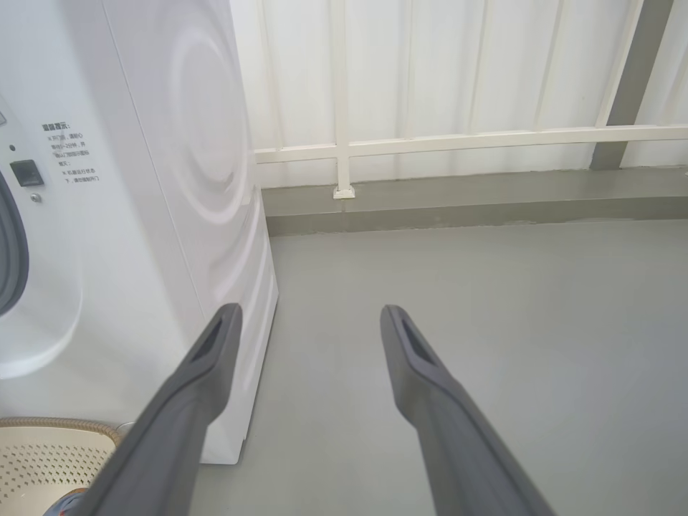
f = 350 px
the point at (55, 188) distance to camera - 269 millimetres
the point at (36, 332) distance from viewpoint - 367 millimetres
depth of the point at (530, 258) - 984 millimetres
